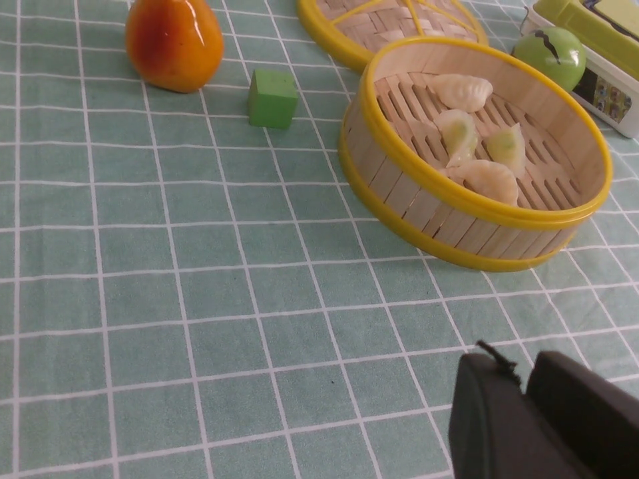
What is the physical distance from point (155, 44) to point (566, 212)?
1.091ft

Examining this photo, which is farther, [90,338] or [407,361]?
[407,361]

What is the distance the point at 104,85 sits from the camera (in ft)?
1.597

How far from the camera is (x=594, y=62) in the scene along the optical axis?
25.32 inches

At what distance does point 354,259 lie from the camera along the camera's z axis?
0.457 metres

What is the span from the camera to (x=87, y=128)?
450mm

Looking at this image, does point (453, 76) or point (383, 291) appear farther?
point (453, 76)

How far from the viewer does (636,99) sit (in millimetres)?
639

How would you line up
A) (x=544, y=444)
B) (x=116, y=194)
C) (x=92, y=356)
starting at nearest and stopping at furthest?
1. (x=544, y=444)
2. (x=92, y=356)
3. (x=116, y=194)

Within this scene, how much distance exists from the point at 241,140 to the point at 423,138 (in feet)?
0.495

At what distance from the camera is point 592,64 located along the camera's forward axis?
25.37 inches

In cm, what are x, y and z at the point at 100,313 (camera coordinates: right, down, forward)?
(-13.4, 4.5, 35.9)

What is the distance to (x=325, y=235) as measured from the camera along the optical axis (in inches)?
18.18

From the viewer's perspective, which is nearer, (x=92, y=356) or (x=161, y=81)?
(x=92, y=356)

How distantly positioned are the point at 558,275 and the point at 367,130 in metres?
0.214

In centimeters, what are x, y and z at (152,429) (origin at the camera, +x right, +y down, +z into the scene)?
(-9.2, 10.5, 32.6)

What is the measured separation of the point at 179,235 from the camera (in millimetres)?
416

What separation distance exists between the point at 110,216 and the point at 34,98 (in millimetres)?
128

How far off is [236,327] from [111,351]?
0.260ft

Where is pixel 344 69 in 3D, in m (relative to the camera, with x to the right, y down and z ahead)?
(0.025, -0.173, 0.616)

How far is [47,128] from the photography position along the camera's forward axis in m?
0.437

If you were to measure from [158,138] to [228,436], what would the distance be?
244 millimetres

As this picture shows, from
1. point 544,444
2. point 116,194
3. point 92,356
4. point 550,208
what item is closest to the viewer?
point 544,444
